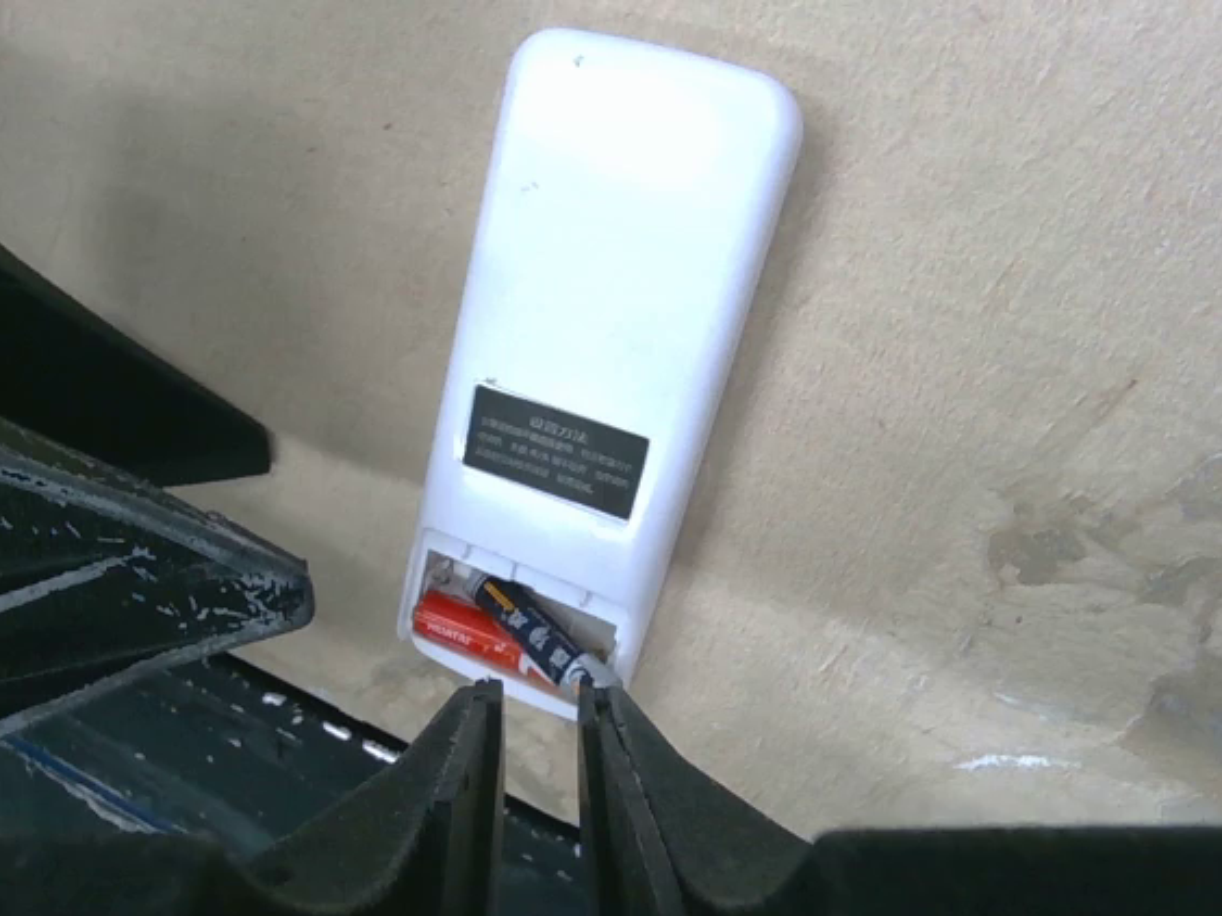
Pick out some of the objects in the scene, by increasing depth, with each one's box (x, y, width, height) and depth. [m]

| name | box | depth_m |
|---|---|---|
| white remote control | [399, 30, 402, 686] | 0.166 |
| black battery | [467, 571, 149, 119] | 0.199 |
| red battery | [412, 590, 141, 98] | 0.208 |

